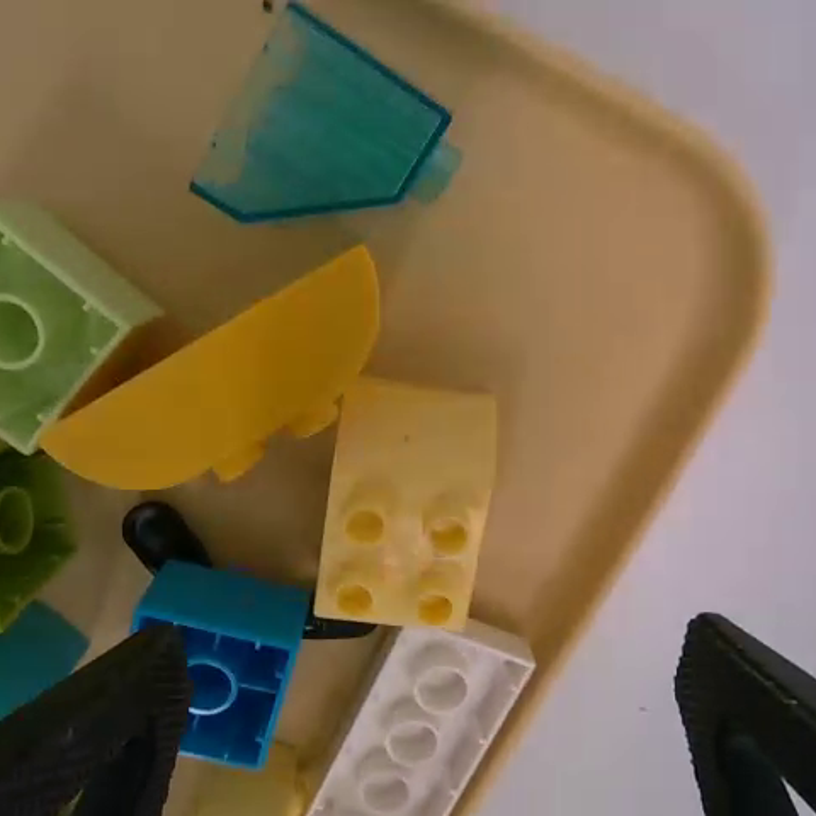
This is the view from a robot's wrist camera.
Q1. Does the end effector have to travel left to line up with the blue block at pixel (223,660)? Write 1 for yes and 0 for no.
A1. 1

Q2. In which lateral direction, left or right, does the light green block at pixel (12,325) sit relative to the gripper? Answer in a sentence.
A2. Aligning the TCP with the light green block at pixel (12,325) requires a shift to the left.

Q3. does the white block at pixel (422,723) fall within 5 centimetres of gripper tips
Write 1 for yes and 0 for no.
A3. 0

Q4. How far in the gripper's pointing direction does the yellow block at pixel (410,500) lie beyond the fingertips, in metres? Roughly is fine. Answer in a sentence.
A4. The axial distance from the jaws to the yellow block at pixel (410,500) is 0.04 metres.

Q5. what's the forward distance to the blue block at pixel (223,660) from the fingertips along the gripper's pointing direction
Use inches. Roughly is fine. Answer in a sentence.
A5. The gripper's remaining advance to be level with the blue block at pixel (223,660) is 1 inch.

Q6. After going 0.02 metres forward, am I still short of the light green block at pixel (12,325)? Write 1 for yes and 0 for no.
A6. 1

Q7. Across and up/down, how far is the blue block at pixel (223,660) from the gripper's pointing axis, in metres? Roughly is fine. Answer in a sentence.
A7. The sideways and vertical offset from the gripper's axis to the blue block at pixel (223,660) is 0.04 metres to the left and 0.03 metres down.

